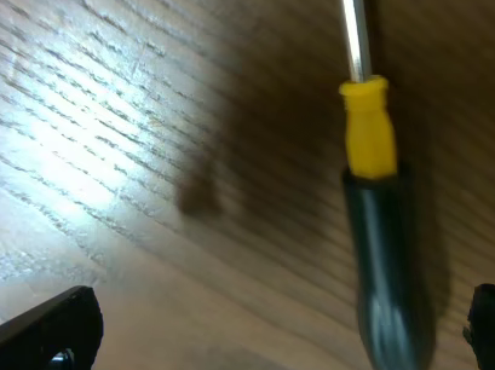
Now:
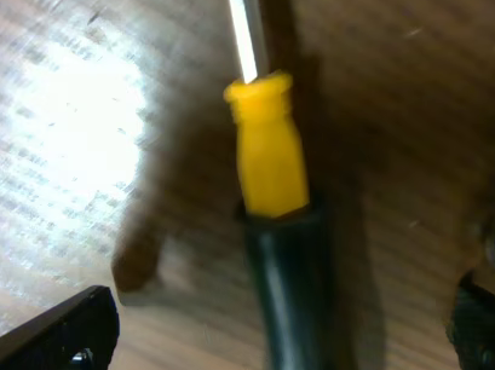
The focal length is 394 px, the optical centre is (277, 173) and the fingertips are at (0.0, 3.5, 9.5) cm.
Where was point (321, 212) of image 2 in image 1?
[408, 178]
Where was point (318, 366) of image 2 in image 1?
[401, 295]
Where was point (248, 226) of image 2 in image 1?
[350, 184]
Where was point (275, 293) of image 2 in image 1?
[372, 237]
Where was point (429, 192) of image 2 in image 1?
[479, 169]
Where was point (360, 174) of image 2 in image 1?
[429, 154]
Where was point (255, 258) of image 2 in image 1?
[355, 208]
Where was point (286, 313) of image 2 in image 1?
[379, 254]
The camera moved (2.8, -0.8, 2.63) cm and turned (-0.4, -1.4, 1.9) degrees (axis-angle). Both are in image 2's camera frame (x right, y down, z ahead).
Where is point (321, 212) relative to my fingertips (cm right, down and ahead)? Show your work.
Match in image 1: (408, 178)
Lens distortion: small
Corrected for the turn = (408, 178) rotated by (0.4, 1.4, -1.9) degrees = (419, 171)
Disparity in x = 419 - 321 = 98 px
Pixels from centre = 419 - 277 = 142 px
Depth = (focal length * move right - pixels from centre * move ahead) / disparity = (394 * 2.8 - 142 * 2.63) / 98 = (1103.2 - 373.46) / 98 = 729.74 / 98 = 7.4 cm
Right of the camera = (x - centre x) * depth / focal length = (321 - 277) * 7.4 / 394 = 0.8 cm
Down from the camera = (y - centre y) * depth / focal length = (212 - 173) * 7.4 / 394 = 0.7 cm
From the fingertips = (right, down, depth) - fingertips = (0.8, 0.7, 7.4) - (0.0, 3.5, 9.5) = (0.8, -2.8, -2.1) cm
Between the fingers? no
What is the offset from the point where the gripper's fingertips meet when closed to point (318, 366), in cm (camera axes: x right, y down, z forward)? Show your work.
Match in image 1: (401, 295)
Lens distortion: small
Corrected for the turn = (401, 295) rotated by (0.4, 1.4, -1.9) degrees = (415, 289)
Disparity in x = 415 - 318 = 97 px
Pixels from centre = 415 - 277 = 138 px
Depth = (focal length * move right - pixels from centre * move ahead) / disparity = (394 * 2.8 - 138 * 2.63) / 97 = (1103.2 - 362.94) / 97 = 740.26 / 97 = 7.6 cm
Right of the camera = (x - centre x) * depth / focal length = (318 - 277) * 7.6 / 394 = 0.8 cm
Down from the camera = (y - centre y) * depth / focal length = (366 - 173) * 7.6 / 394 = 3.7 cm
From the fingertips = (right, down, depth) - fingertips = (0.8, 3.7, 7.6) - (0.0, 3.5, 9.5) = (0.8, 0.2, -1.9) cm
Between the fingers? yes
